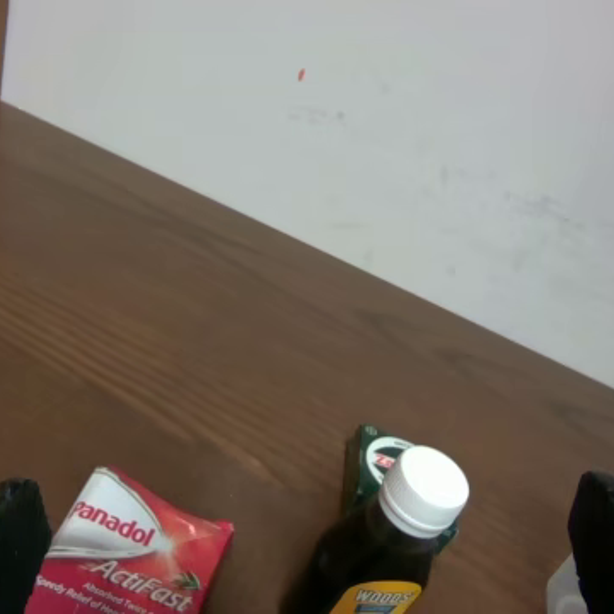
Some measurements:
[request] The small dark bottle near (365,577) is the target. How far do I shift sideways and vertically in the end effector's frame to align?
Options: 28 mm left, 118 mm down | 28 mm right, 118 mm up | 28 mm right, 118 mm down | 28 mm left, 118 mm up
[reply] 28 mm right, 118 mm down
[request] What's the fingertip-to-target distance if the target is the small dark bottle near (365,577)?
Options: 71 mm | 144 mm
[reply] 144 mm
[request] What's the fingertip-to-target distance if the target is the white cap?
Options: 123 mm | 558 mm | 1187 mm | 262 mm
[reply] 123 mm
